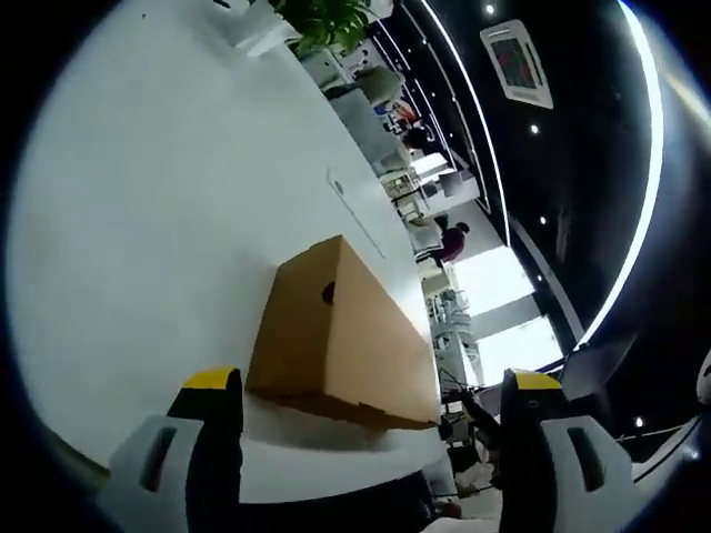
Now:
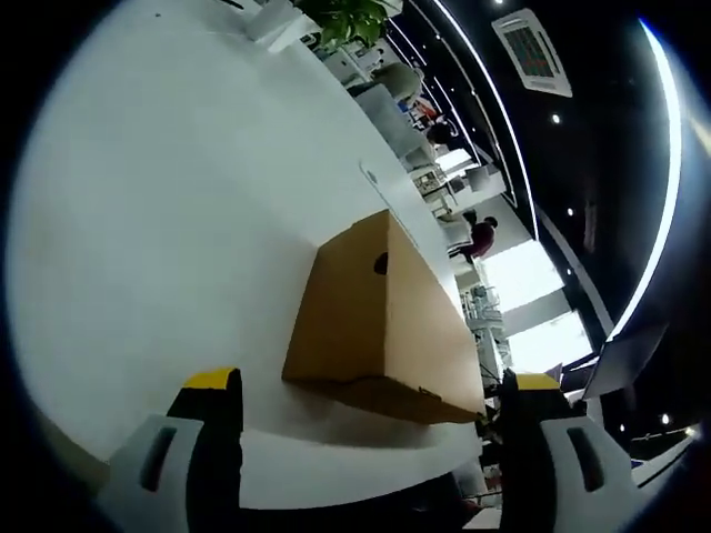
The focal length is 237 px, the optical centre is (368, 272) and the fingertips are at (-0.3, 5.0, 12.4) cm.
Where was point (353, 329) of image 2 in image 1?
[304, 351]
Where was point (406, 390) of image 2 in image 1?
[346, 405]
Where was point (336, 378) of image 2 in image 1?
[287, 391]
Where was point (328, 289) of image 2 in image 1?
[284, 308]
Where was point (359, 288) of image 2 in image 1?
[310, 311]
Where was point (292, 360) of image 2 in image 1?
[253, 373]
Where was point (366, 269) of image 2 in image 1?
[316, 294]
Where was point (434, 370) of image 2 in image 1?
[378, 384]
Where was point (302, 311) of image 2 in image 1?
[262, 328]
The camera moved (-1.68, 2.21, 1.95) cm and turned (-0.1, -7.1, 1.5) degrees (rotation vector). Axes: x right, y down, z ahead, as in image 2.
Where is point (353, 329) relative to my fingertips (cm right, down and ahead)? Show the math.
Same point in image 1: (304, 351)
Lens distortion: too large to triangulate
Depth ≈ 14.6 cm
Right of the camera = (x − centre x) × depth / focal length = (353 − 368) × 14.6 / 237 = -0.9 cm
Down from the camera = (y − centre y) × depth / focal length = (329 − 272) × 14.6 / 237 = 3.5 cm
Offset = (right, down, depth) − fingertips = (-0.9, 3.5, 14.6) − (-0.3, 5.0, 12.4) = (-0.6, -1.5, 2.2) cm
If I closed now, would that point be between the fingertips? no
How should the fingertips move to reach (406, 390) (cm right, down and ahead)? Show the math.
Same point in image 1: (346, 405)
Lens distortion: too large to triangulate
Depth ≈ 13.3 cm
Right of the camera ≈ 2.3 cm
Down from the camera ≈ 7.4 cm
Offset = (right, down, depth) − fingertips = (2.3, 7.4, 13.3) − (-0.3, 5.0, 12.4) = (2.6, 2.4, 0.9) cm
If I closed now, would that point be between the fingertips? no
